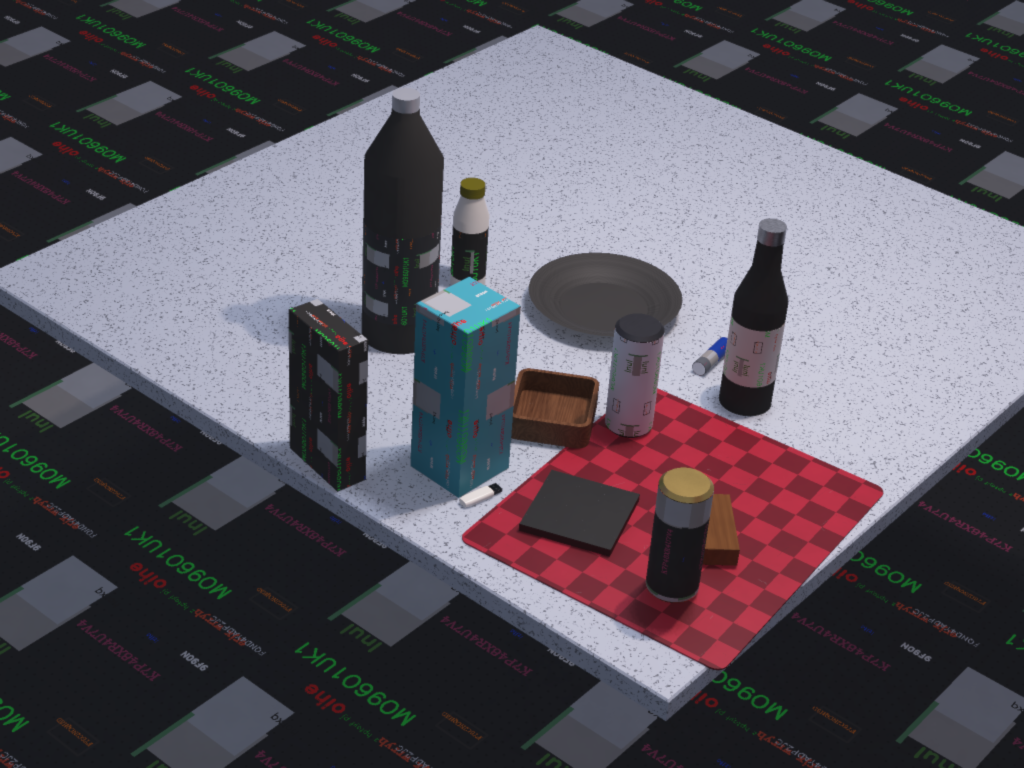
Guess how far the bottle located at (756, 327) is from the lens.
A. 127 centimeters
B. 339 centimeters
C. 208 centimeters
C
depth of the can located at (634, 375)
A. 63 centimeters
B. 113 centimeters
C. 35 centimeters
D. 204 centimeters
D
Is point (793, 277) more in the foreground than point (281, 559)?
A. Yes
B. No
A
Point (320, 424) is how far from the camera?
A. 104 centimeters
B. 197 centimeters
B
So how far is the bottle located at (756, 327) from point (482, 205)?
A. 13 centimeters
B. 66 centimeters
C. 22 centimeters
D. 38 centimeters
D
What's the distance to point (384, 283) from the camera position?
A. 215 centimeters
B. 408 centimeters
A
